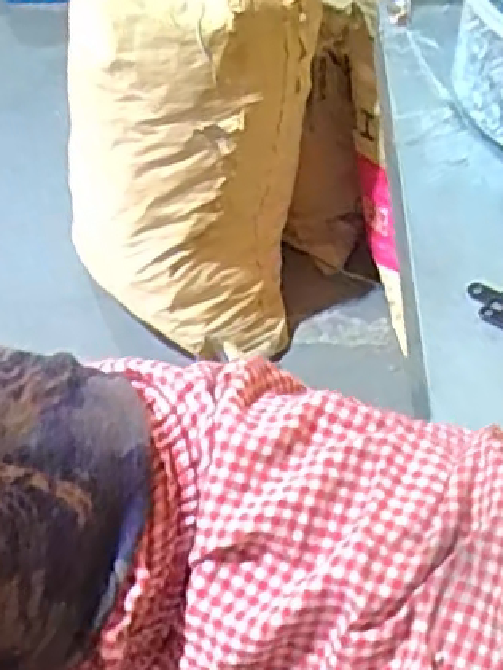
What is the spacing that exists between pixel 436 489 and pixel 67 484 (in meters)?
0.106

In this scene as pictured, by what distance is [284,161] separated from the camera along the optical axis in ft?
4.341

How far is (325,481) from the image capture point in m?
0.264

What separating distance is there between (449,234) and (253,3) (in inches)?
30.69

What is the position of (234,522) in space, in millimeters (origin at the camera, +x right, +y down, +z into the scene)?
(-5, 55, 261)

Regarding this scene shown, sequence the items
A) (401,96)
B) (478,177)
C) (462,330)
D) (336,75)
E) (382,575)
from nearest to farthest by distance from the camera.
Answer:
(382,575), (462,330), (478,177), (401,96), (336,75)

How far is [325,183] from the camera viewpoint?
1.574 metres

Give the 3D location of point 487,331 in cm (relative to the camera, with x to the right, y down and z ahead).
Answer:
(10.5, -0.1, 39.4)

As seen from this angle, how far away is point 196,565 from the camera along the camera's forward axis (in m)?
0.266

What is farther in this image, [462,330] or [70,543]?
[462,330]

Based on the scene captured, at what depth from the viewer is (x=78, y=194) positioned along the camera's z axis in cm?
145.3

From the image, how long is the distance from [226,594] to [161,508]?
0.105 ft

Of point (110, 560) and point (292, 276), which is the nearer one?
point (110, 560)

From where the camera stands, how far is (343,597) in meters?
0.248

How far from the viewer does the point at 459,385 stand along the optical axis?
37.4cm

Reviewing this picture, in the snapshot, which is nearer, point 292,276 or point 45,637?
point 45,637

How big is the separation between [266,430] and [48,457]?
0.065 meters

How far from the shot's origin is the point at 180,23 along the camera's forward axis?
1.139m

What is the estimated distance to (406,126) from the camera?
0.491 m

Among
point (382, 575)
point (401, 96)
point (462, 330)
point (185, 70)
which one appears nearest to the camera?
point (382, 575)

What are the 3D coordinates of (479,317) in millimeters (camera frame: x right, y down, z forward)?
(103, -8, 399)

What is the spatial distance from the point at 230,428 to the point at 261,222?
107.3cm

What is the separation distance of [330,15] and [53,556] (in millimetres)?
1408
